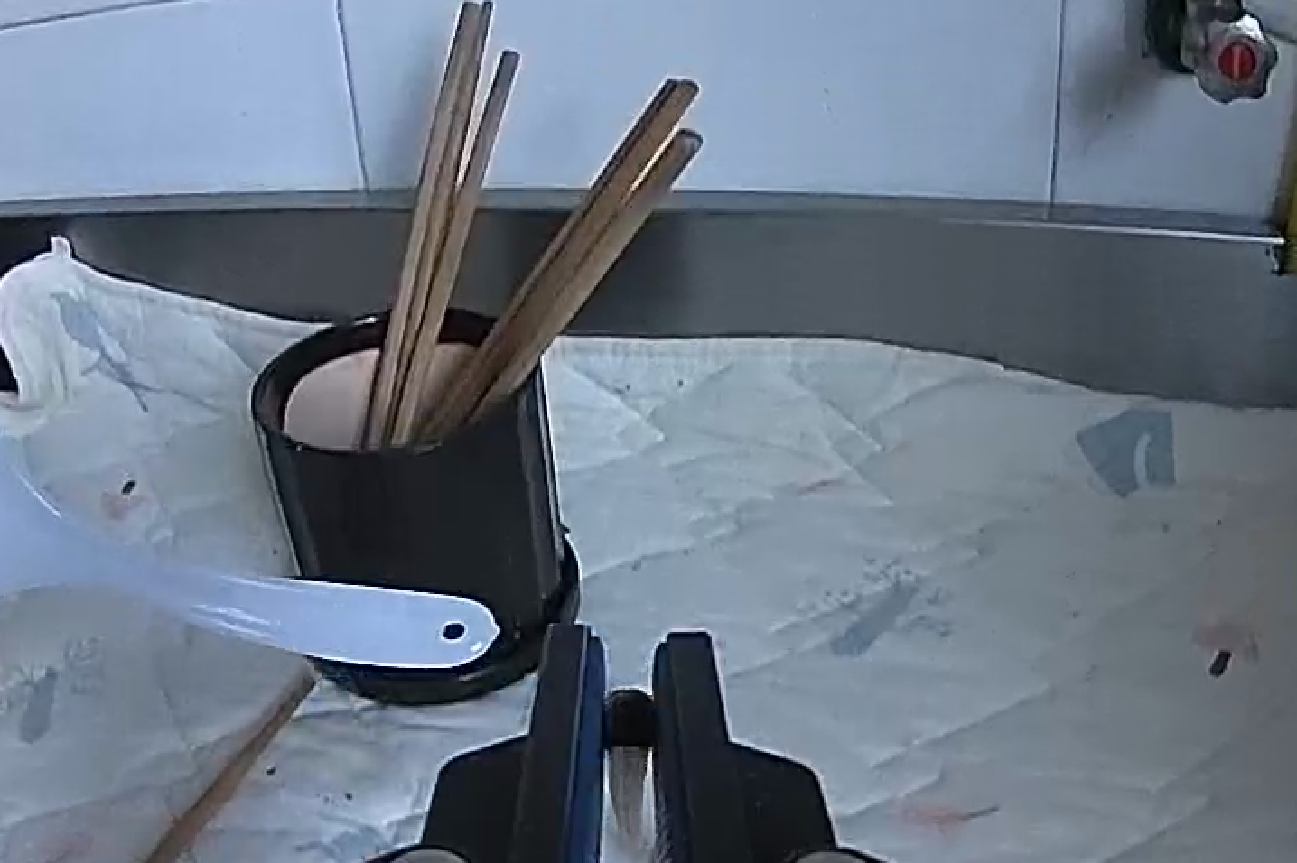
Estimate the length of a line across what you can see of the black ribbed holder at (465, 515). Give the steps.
Physical size: about 9.4 cm
Edges: (290, 539), (554, 473)
Size in pixels = sqrt((554 - 290)^2 + (539 - 473)^2) = 272 px
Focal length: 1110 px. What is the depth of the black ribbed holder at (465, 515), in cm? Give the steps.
Distance = focal length * physical size / size in pixels = 1110 * 9.4 / 272 = 38.4 cm
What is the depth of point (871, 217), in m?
0.46
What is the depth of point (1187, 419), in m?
0.44
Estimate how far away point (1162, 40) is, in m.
0.41
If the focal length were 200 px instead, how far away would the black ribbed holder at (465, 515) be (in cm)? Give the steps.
Distance = focal length * physical size / size in pixels = 200 * 9.4 / 272 = 6.9 cm
